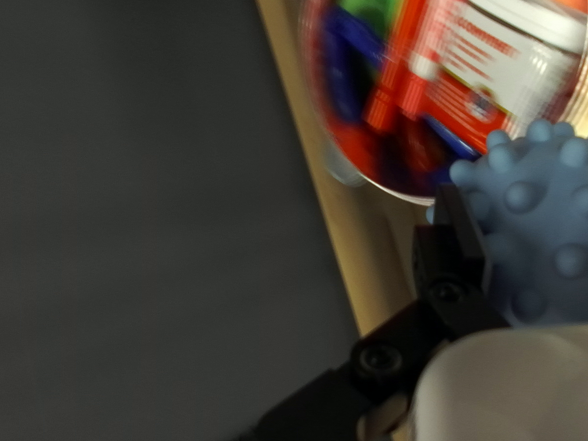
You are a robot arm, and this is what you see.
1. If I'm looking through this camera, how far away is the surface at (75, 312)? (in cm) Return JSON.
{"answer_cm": 41.8}
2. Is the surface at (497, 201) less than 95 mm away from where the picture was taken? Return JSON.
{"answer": false}
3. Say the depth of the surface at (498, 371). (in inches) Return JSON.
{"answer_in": 2.7}
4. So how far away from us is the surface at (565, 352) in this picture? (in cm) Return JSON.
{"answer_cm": 7.0}
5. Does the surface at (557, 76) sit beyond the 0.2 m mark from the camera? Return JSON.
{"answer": true}
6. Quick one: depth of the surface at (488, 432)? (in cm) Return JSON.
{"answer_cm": 6.3}
